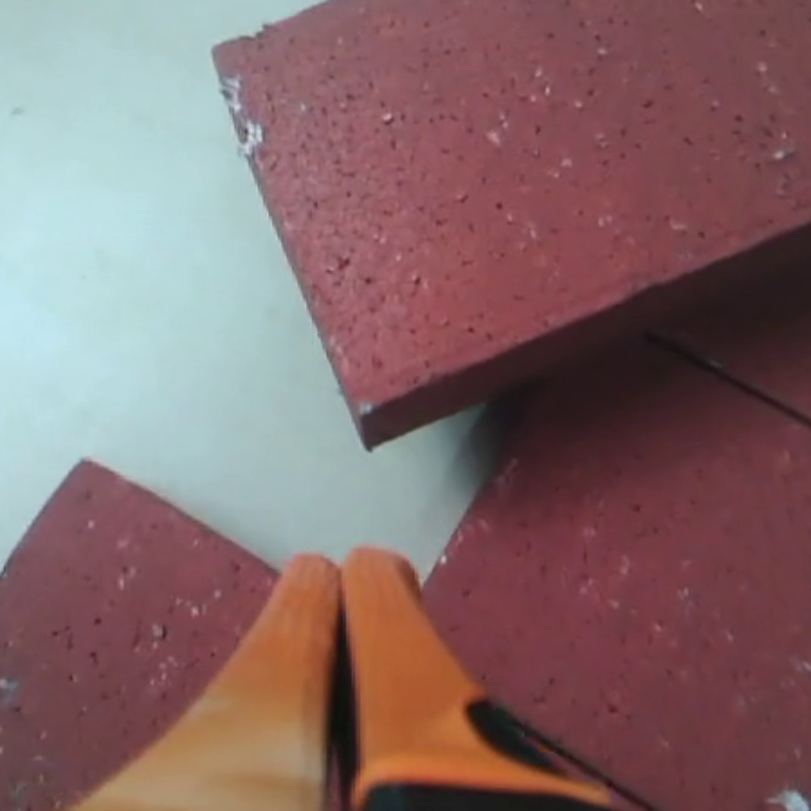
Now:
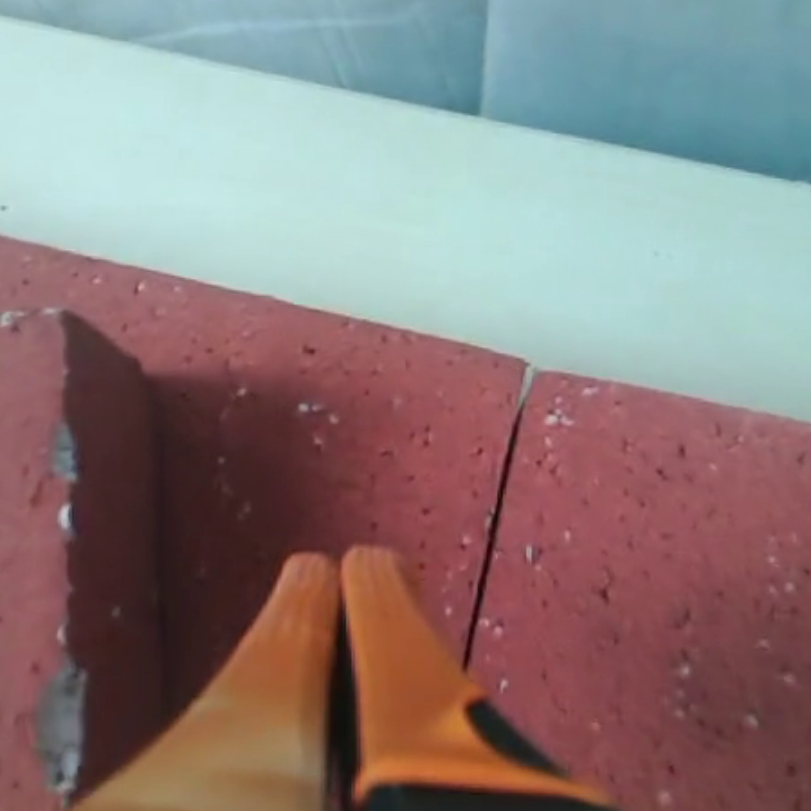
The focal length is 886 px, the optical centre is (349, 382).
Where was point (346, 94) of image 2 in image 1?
out of view
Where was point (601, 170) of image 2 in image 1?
out of view
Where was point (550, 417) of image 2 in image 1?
out of view
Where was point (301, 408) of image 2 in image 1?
out of view
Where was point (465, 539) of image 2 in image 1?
out of view
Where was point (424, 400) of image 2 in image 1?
out of view
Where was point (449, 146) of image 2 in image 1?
out of view
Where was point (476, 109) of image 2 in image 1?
out of view
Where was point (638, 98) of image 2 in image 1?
out of view
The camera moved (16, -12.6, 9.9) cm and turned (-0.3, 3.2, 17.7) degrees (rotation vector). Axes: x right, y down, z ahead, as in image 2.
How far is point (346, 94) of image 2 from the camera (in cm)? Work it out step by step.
Match in image 1: out of view, so can't triangulate
Depth ≈ 27.0 cm
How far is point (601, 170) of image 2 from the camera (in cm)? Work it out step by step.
Match in image 1: out of view, so can't triangulate
Depth ≈ 25.6 cm
